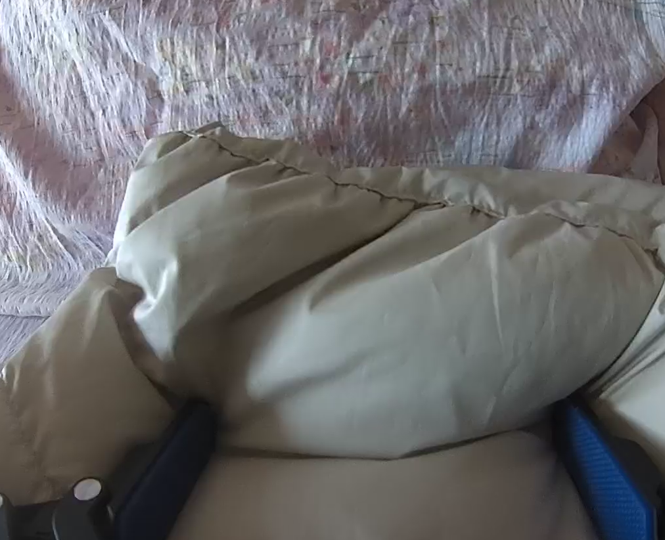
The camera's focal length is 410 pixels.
How far into the scene is the point at (445, 51), counting from the camera in mm? A rough figure will do. Say it as you would aloud.
Answer: one hundred twenty-four millimetres
Which of these two is further from the camera: the point at (380, 381), the point at (468, 8)?
Answer: the point at (468, 8)
Determine the distance from the point at (445, 51) to the point at (432, 8). (in mm) A rough figure will do. Say it as you would aloud.
Answer: nineteen millimetres
If you measured straight from the point at (564, 50) to the point at (352, 353) with a ruler, what would you get in mm? A rough figure will do. Say it as you would aloud.
Answer: one hundred thirty-four millimetres
How far from the camera would you say the point at (432, 8) is in mm? A rough figure will do. Say it as you would aloud.
Answer: one hundred twenty-two millimetres
